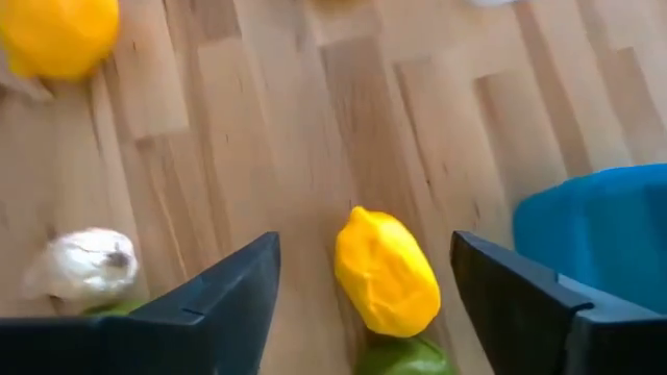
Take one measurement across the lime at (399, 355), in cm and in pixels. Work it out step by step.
Actual span: about 4.5 cm
Edges: (361, 355), (445, 355)
Apparent span = 445 - 361 = 84 px
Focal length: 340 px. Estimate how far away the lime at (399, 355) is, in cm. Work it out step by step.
Distance = focal length * actual span / apparent span = 340 * 4.5 / 84 = 18.2 cm
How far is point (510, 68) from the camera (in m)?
0.220
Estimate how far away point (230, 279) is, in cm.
7.1
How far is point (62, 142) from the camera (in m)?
0.199
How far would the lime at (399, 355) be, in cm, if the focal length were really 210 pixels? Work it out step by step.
Distance = focal length * actual span / apparent span = 210 * 4.5 / 84 = 11.2 cm
